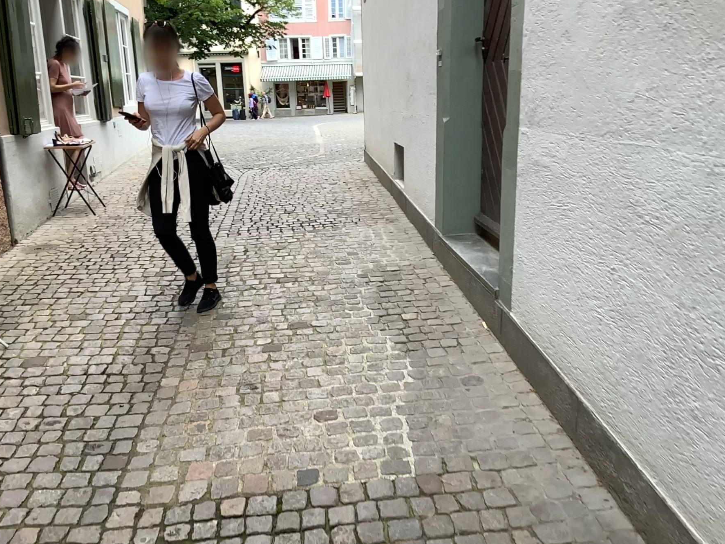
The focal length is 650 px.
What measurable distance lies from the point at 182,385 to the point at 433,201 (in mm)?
2571

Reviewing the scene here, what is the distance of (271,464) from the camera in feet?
7.77

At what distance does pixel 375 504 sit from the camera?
214 cm

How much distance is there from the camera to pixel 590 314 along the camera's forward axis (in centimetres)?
225

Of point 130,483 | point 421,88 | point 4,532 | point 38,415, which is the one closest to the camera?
point 4,532

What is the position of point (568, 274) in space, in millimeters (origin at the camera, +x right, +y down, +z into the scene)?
(757, 11, 2416)

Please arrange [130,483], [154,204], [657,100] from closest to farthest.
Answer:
[657,100]
[130,483]
[154,204]

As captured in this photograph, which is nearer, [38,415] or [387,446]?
[387,446]

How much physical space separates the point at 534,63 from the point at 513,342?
122 centimetres

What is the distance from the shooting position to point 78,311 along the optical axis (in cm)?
386

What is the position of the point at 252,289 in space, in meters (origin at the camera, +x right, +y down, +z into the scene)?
(-0.70, 0.12, 4.16)

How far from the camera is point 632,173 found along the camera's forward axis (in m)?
1.91

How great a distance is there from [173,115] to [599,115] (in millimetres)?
2412

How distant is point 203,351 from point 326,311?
774 mm

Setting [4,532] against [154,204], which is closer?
[4,532]

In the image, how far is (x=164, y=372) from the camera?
10.2ft

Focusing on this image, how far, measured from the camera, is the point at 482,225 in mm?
4350

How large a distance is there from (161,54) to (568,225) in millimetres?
2484

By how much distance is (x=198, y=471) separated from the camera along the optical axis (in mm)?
2351

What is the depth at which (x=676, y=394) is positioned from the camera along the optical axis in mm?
1741

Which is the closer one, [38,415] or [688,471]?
[688,471]

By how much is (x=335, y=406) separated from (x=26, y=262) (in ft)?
10.7

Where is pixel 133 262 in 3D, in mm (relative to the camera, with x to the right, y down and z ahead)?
(-1708, -70, 4829)
